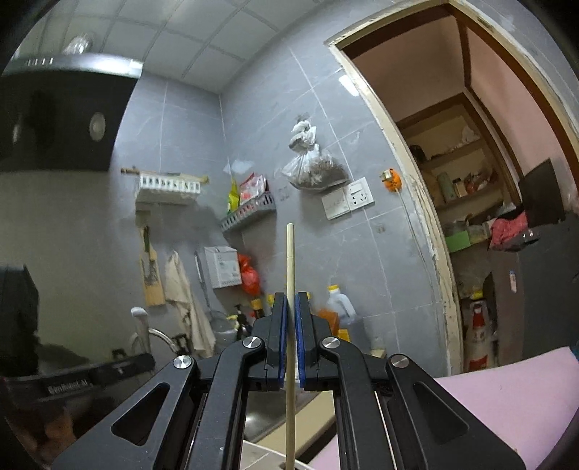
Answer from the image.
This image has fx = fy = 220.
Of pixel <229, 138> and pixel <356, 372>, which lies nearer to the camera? Pixel <356, 372>.
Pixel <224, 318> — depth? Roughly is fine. 824 millimetres.
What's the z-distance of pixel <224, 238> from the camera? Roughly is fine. 958 millimetres.
